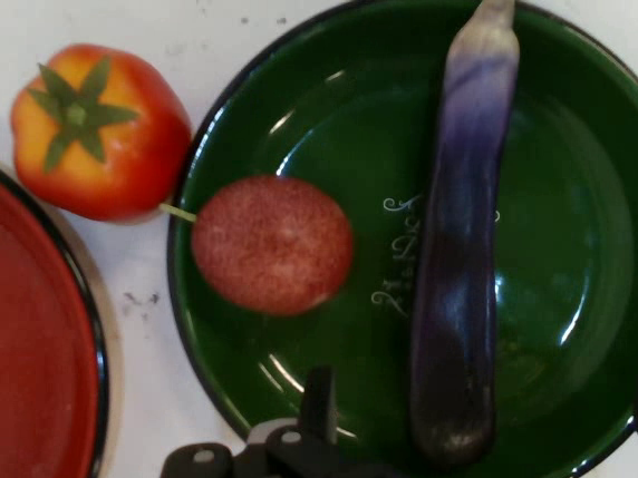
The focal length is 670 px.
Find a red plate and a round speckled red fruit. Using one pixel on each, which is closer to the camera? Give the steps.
Red plate: at (46, 391), depth ~ 32.5 cm
Round speckled red fruit: at (271, 244), depth ~ 26.4 cm
Comparison: 26.4 < 32.5
Closer: round speckled red fruit
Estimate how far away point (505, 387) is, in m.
0.313
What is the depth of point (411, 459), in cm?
30.8
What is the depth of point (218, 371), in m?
0.296
